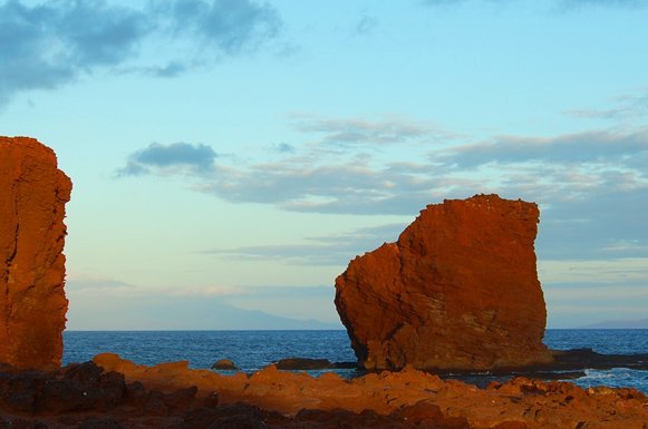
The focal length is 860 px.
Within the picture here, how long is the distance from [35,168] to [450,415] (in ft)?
36.2

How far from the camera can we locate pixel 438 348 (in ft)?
165

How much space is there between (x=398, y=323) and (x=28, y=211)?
3604 centimetres

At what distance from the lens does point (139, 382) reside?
1553 cm

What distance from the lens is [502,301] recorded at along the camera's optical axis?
5105 cm

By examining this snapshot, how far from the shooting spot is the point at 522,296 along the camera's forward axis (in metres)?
51.6

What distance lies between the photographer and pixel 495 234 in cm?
5179

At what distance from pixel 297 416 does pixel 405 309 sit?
39267 mm

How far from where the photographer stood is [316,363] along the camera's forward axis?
5245 centimetres

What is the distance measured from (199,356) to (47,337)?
4459 centimetres

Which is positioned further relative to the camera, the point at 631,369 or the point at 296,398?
the point at 631,369

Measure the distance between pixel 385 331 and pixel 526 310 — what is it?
28.1 ft

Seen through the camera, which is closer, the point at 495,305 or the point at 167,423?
the point at 167,423

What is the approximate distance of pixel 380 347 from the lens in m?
52.4

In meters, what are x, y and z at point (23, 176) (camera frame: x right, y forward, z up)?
(-6.80, 19.28, 0.86)

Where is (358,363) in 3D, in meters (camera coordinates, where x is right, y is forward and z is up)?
(2.19, 55.00, -9.52)

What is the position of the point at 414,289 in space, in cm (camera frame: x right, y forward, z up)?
(540, 5204, -449)

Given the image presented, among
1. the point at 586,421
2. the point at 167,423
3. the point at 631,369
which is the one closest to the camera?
the point at 167,423

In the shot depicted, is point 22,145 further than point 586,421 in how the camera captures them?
Yes

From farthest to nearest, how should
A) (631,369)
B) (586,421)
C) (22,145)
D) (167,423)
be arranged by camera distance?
1. (631,369)
2. (22,145)
3. (586,421)
4. (167,423)

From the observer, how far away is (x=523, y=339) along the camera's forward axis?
51165 millimetres

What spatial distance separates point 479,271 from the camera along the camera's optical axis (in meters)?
51.0

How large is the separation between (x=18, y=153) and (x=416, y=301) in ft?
117
